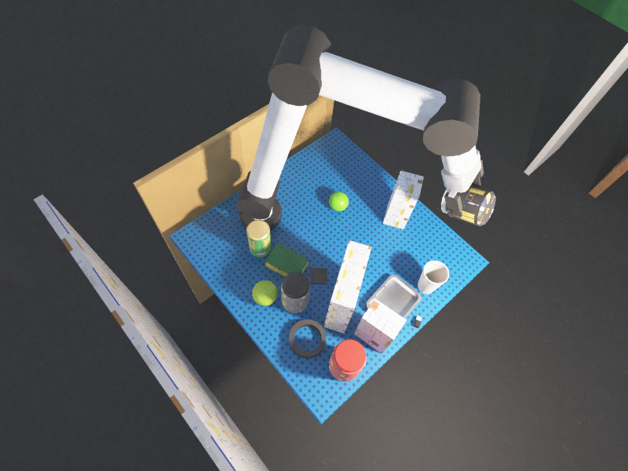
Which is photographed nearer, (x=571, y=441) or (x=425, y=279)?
(x=425, y=279)

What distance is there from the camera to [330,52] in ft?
2.751

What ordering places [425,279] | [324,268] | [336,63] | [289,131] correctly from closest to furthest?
[336,63]
[289,131]
[425,279]
[324,268]

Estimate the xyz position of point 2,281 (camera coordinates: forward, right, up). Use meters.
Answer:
(1.956, -1.413, -0.208)

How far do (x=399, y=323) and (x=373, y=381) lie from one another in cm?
85.8

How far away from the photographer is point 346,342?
1.073 metres

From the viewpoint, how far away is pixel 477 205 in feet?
3.363

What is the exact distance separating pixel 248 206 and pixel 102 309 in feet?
3.602

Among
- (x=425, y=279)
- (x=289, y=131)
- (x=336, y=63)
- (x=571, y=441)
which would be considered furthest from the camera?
(x=571, y=441)

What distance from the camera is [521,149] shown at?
2488mm

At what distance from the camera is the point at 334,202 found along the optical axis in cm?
135.9

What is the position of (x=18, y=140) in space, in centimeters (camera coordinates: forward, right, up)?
(233.2, -159.9, 51.6)

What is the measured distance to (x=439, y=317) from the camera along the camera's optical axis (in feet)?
6.510

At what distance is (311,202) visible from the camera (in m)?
1.413

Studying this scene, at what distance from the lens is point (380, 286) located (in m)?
1.260

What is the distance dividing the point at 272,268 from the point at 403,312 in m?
0.404

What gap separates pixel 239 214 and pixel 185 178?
0.686ft

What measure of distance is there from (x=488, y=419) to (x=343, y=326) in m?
1.041

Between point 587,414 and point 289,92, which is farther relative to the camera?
point 587,414

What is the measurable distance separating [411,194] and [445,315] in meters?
0.973

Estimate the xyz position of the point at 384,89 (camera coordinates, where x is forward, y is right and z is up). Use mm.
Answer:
(804, 131, 273)

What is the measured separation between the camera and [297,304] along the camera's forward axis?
1165 millimetres
